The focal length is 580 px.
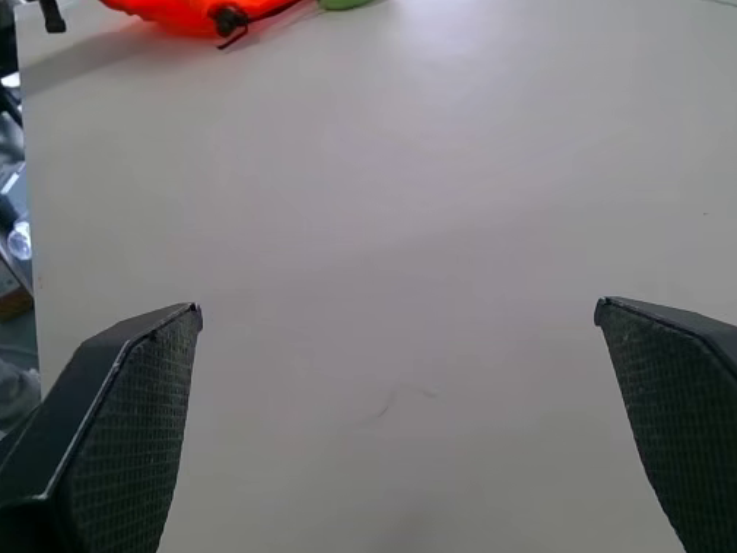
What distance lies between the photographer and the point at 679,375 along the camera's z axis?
0.079m

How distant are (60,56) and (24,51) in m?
0.052

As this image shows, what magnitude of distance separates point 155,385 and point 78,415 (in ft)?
0.054

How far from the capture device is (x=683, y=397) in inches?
3.05

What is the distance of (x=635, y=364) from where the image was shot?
0.298ft

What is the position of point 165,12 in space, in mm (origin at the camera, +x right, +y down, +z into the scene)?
(-145, -189, 410)

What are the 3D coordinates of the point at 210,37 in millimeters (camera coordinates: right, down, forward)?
(-114, -172, 414)

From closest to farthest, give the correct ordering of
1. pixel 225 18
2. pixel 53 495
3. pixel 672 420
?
pixel 53 495 < pixel 672 420 < pixel 225 18

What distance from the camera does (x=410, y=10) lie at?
0.393m

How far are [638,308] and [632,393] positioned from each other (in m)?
0.013

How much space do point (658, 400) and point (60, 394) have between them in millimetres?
80

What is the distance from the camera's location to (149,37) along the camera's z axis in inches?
17.16

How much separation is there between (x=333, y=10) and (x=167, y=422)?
0.396 meters

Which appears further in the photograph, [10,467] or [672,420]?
[672,420]

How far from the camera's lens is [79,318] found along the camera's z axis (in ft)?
0.686

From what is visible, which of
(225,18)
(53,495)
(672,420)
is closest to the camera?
(53,495)

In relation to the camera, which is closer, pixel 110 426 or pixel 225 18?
pixel 110 426

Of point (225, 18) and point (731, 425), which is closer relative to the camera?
point (731, 425)

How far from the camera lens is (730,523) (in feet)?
0.223

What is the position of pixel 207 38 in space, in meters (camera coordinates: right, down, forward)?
(-0.115, -0.171, 0.412)

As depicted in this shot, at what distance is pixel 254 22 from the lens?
42.1cm

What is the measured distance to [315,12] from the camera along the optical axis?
419mm
